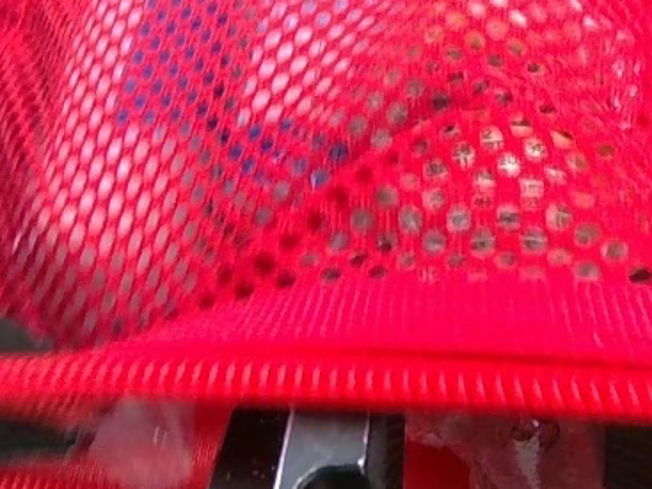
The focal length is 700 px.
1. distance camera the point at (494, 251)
Roughly 82 millimetres.
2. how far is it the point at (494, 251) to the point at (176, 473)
Roughly 48 millimetres.
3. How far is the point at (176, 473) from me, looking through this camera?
Roughly 89 millimetres.
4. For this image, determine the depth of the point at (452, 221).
Roughly 81 millimetres.
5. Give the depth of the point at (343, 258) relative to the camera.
Roughly 82 millimetres.
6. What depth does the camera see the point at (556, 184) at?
Roughly 80 millimetres.
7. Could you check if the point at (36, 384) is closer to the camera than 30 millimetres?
No.
